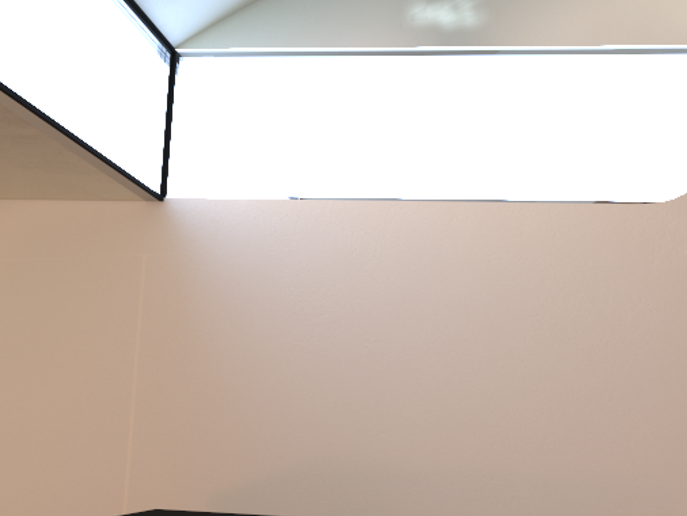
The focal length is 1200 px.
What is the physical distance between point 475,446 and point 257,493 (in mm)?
816

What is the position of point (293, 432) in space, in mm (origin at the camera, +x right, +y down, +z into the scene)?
(-182, 640, 4384)

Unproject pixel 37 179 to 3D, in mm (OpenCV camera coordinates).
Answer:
(-1099, -279, 4310)

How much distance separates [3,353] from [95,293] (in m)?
0.43

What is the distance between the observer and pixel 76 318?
15.0ft

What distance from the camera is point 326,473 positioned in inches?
171

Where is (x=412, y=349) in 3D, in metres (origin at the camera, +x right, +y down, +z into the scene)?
(0.25, 0.33, 4.38)

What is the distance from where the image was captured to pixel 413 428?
14.2 ft

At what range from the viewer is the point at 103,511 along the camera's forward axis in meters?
4.44

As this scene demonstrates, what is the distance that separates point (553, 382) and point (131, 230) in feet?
5.53

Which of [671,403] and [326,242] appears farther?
[326,242]

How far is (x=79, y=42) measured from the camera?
12.6 ft

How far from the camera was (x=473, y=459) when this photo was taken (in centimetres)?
428

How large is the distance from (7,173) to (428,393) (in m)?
1.69

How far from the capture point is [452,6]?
4619 mm

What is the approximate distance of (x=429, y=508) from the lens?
4.28m

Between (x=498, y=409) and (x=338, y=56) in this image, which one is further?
(x=338, y=56)

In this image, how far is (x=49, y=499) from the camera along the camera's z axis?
4472mm

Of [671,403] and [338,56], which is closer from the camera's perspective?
[671,403]

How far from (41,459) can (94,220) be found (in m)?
0.93

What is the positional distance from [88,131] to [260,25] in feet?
3.43
